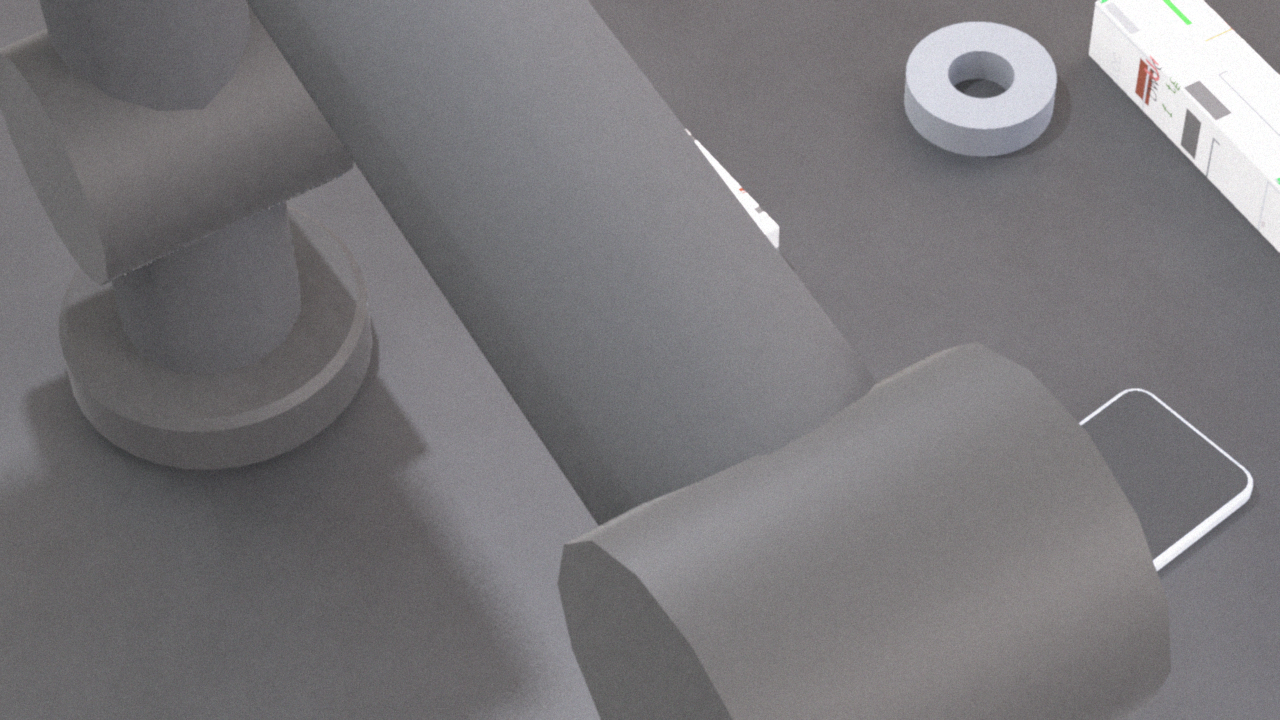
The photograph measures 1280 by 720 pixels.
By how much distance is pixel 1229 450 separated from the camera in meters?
1.313

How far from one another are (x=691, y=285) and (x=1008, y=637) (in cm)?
12.4

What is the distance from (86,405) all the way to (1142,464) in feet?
1.518

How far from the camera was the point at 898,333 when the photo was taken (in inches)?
53.52

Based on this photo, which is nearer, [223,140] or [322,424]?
[223,140]

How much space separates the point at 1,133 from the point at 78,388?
0.191m

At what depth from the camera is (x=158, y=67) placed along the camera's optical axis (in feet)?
3.838

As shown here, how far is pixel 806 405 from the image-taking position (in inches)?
29.08

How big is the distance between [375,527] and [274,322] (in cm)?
10.0

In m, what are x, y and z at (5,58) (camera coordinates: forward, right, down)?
(1.198, -0.254, -0.120)

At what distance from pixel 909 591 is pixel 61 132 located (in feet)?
1.883

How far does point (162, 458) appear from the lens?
1312 millimetres

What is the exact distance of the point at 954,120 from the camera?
55.78 inches

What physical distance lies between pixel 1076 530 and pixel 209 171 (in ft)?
1.878

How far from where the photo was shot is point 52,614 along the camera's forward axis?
1271 mm

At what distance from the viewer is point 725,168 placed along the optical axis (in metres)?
1.426

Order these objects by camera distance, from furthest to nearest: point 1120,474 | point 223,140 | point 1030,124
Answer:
1. point 1030,124
2. point 1120,474
3. point 223,140

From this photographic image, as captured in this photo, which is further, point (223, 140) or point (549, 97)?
point (223, 140)

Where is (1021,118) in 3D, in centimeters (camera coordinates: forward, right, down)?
(141.7, 18.0, -11.4)

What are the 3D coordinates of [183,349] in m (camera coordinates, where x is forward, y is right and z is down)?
(1.296, -0.197, -0.005)

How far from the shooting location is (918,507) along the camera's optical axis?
2.319 feet

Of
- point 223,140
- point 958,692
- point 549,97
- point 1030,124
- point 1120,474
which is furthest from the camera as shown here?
point 1030,124
